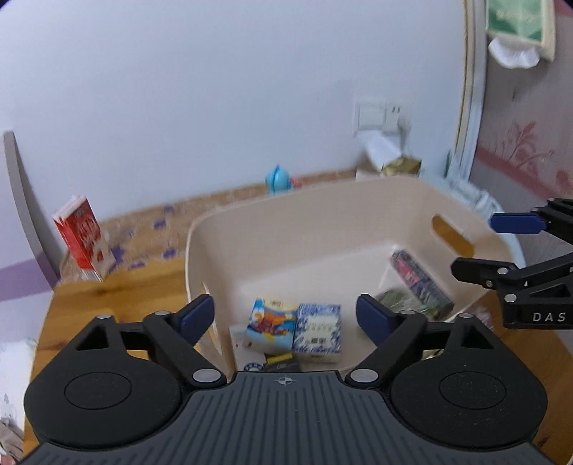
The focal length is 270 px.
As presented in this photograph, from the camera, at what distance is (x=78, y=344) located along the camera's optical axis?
6.5 cm

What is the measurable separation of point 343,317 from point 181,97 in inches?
18.61

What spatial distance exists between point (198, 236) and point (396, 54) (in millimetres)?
599

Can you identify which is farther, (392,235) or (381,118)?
(381,118)

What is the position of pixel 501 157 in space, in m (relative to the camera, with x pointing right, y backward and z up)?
(0.621, -0.557, 0.224)

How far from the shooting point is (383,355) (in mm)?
70

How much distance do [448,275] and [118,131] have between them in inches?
24.40

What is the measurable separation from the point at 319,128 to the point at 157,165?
360 millimetres

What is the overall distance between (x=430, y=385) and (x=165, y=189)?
0.585 meters

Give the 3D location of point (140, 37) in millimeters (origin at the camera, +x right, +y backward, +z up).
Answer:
(-270, -338, 368)

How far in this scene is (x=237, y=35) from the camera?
1.304 feet

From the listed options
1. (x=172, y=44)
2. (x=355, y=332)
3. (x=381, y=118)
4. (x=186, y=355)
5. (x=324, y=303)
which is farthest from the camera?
(x=381, y=118)

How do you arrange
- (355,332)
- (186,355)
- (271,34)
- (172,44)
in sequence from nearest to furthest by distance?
(186,355)
(355,332)
(172,44)
(271,34)

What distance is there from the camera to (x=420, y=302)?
0.979ft

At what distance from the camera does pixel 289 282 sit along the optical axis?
34.5 centimetres

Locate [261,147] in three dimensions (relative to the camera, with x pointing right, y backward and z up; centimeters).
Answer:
(-5.0, -55.0, 18.7)

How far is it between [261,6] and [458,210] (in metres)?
0.490

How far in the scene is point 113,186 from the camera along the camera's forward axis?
0.489m

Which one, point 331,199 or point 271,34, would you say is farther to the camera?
point 271,34

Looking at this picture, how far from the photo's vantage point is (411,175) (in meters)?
0.490

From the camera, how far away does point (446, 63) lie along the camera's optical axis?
52.3 centimetres

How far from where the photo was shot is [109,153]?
0.449 metres

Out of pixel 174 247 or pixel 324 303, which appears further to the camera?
pixel 174 247
